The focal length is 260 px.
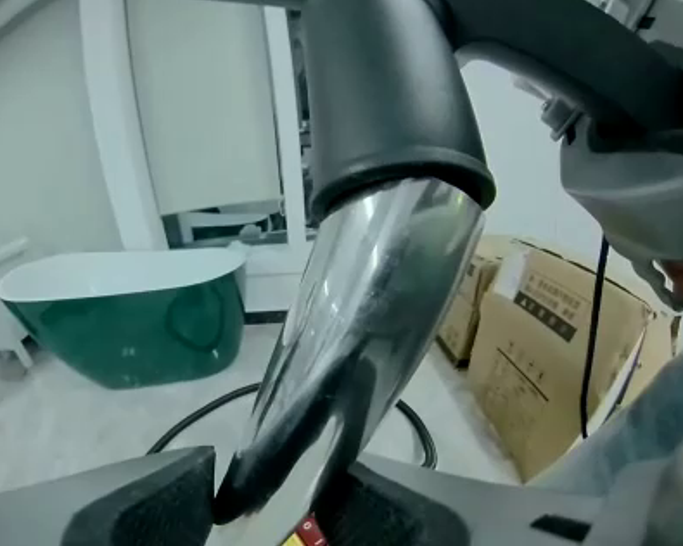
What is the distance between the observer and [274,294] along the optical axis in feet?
4.858

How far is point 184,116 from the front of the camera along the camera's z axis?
1.200 meters

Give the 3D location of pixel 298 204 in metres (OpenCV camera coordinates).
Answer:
(-0.213, -0.359, 1.359)

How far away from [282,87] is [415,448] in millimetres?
1618

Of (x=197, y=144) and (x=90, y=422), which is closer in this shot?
(x=90, y=422)

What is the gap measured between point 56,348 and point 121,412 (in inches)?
16.41

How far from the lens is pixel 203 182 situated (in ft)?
4.433

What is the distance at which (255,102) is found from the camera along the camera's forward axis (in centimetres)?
127.3

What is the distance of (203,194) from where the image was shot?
1373 mm

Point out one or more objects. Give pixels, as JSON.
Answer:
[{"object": "chrome wand", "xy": [372, 298]}]

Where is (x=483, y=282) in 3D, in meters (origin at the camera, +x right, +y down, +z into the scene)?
(0.586, 0.025, 1.085)

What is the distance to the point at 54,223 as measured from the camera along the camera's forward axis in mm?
1103

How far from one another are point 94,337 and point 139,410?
379 millimetres

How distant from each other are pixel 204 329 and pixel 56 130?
165.8 cm

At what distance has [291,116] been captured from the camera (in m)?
1.200

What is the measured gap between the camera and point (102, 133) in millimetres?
973

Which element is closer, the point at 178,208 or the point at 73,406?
the point at 73,406
